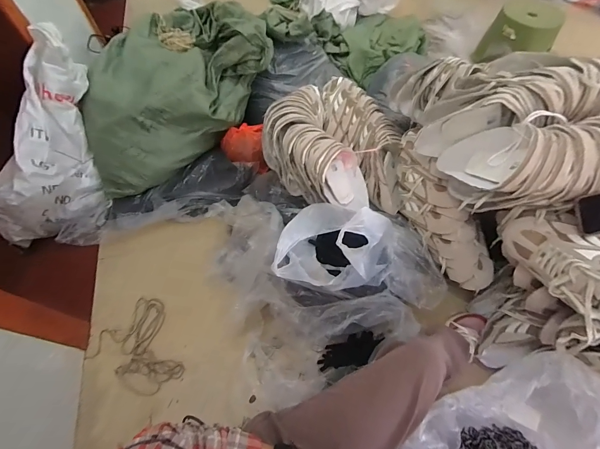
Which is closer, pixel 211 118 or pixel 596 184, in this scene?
pixel 596 184

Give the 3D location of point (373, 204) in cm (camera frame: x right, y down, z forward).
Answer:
(22.6, -6.3, 95.8)

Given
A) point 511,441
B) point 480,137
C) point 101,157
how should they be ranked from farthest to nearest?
point 101,157, point 480,137, point 511,441

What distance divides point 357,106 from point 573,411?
89.9cm

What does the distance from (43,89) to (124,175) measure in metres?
0.329

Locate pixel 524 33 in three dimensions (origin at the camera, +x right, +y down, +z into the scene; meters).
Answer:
(1.076, -0.918, 1.482)

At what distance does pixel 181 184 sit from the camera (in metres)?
1.157

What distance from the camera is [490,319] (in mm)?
856

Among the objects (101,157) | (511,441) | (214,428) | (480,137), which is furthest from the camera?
(101,157)

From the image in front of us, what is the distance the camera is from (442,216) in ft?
2.716

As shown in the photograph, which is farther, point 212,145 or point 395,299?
point 212,145

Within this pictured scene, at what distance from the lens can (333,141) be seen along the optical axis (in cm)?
89.1

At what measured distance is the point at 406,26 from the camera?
5.241 ft

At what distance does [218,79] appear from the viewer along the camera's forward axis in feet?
3.920

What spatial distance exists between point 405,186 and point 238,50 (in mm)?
805

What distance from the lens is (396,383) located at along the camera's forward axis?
51.0 cm

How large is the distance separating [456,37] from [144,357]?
1984 mm

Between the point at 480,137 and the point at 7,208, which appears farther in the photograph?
the point at 7,208

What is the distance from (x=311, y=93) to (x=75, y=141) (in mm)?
801

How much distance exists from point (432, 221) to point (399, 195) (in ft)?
0.455

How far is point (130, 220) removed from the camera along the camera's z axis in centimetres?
112.5

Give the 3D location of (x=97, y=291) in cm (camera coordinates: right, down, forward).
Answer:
(-65.6, 21.8, 100.3)

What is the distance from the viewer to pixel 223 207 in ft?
3.693
